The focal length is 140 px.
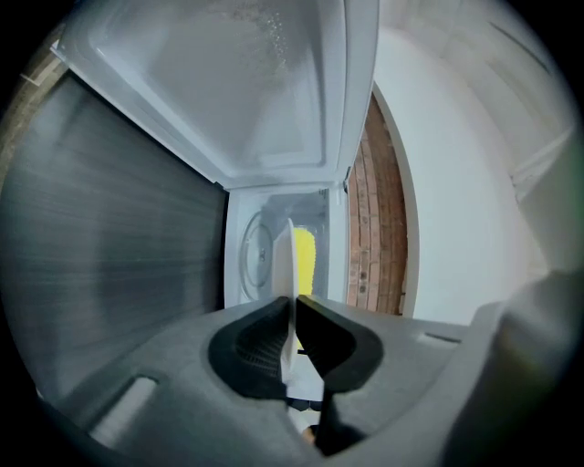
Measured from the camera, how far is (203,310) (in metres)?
0.195

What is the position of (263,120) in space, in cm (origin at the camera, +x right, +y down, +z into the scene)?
(-3.0, -11.4, 11.8)

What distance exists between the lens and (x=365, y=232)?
66.9 centimetres

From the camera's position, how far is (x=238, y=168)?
0.649 feet

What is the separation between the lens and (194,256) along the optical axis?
0.191 m

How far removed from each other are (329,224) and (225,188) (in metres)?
0.210

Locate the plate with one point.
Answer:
(290, 274)

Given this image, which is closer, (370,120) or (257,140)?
(257,140)

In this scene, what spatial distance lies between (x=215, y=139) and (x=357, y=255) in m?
0.722

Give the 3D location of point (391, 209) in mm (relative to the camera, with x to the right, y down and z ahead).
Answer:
(535, -118, 648)

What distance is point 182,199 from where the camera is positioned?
16.6cm

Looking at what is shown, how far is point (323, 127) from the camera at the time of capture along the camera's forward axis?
123mm

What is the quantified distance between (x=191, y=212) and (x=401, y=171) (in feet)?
2.966

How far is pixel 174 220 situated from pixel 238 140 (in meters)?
0.137

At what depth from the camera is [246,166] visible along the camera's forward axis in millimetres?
196

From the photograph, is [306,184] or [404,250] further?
[404,250]

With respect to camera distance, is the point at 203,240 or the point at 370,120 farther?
the point at 370,120

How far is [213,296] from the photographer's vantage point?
22.3 cm
